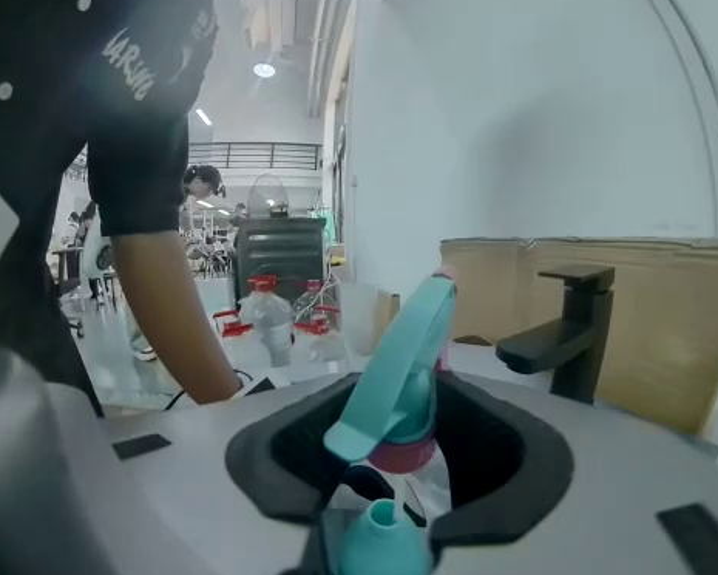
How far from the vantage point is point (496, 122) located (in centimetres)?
35.9

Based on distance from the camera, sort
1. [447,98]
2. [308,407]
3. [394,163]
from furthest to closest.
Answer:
[394,163] → [447,98] → [308,407]

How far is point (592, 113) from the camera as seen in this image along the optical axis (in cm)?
17.6

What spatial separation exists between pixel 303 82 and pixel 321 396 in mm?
6312

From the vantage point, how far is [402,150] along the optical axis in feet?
2.619

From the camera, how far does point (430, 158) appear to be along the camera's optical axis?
62.6cm

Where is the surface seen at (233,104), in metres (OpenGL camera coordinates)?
(-2.911, 3.809, -4.003)

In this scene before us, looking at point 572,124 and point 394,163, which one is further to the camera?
point 394,163

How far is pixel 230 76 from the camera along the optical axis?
367.0 cm

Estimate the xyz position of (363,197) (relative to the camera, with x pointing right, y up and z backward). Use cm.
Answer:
(1.7, 54.1, -134.1)

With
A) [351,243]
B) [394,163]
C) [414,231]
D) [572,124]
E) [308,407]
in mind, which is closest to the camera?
[308,407]

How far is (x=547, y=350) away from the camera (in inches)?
5.82

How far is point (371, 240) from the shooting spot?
4.133ft

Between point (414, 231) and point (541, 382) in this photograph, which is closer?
point (541, 382)

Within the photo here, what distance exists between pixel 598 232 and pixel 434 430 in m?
0.354

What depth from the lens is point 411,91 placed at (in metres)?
0.674

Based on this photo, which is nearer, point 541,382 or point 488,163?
point 541,382

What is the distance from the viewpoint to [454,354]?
443 mm

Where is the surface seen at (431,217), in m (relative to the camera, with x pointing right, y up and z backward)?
(0.216, 0.212, -0.658)

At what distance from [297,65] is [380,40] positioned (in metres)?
4.603

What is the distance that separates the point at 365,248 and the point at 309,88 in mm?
5128

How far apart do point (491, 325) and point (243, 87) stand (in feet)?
20.803

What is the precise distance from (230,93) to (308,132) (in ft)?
6.453
